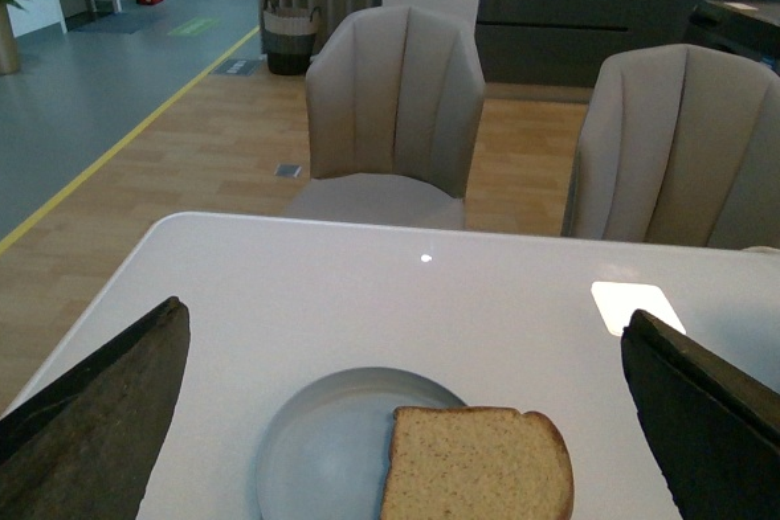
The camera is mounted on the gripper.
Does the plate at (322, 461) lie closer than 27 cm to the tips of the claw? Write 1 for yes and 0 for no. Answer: 0
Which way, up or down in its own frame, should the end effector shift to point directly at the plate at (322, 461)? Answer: Down
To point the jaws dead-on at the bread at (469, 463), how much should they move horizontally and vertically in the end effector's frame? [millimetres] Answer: Right 86 mm / down 333 mm
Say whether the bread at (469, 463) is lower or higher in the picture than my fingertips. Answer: Lower
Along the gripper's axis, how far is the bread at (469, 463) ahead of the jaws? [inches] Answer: Approx. 7.7 in
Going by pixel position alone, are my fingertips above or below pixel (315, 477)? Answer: Above
